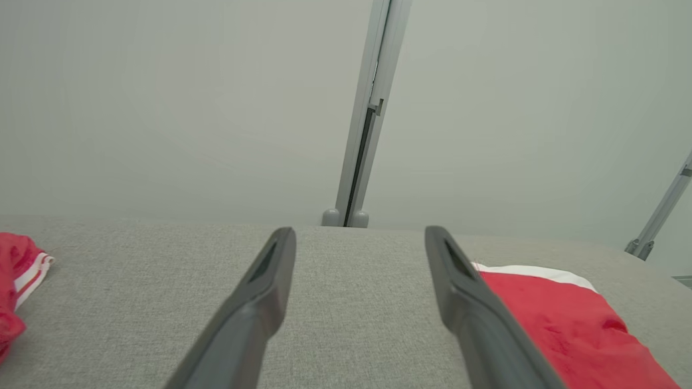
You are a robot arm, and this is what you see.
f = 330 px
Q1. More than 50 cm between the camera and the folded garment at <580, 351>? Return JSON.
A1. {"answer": false}

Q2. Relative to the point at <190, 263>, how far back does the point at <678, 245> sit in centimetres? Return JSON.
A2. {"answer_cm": 68.3}

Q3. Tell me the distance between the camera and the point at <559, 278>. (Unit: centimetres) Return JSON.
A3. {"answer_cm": 30.5}

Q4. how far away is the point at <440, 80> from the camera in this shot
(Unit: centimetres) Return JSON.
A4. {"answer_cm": 68.0}

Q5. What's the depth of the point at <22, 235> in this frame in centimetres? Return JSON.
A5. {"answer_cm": 31.4}

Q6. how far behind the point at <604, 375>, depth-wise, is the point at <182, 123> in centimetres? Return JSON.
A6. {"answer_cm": 42.0}

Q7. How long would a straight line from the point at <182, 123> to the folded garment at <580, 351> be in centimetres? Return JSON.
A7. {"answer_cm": 66.8}

